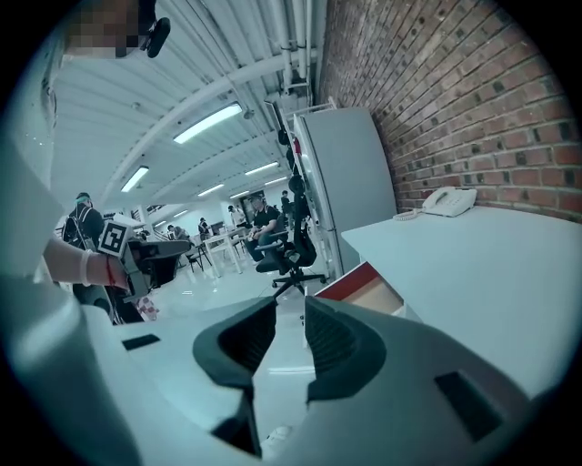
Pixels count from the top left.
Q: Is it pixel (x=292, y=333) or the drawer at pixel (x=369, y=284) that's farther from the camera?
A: Pixel (x=292, y=333).
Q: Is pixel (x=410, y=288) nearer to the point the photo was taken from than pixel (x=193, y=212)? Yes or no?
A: Yes.
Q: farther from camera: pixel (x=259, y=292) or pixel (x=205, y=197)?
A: Pixel (x=205, y=197).
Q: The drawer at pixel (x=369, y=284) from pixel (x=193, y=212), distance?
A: 15.3 ft.
